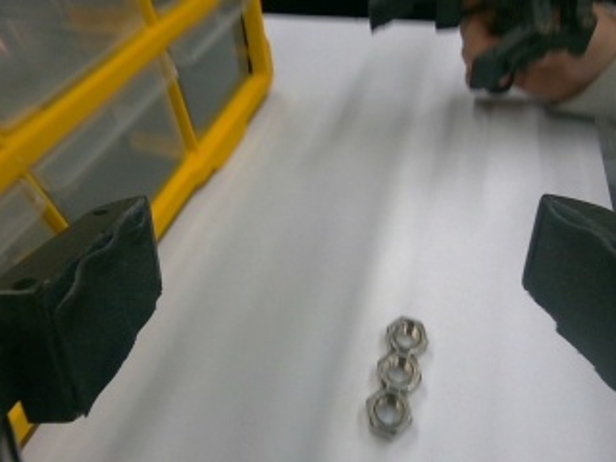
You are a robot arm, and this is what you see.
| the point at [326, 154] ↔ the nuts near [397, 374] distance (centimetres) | 20 |
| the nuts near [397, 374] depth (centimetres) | 22 |
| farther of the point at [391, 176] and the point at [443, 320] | point at [391, 176] |
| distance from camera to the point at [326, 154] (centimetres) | 36 |
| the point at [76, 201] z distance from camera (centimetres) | 23 |
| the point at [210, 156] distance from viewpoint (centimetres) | 33 |
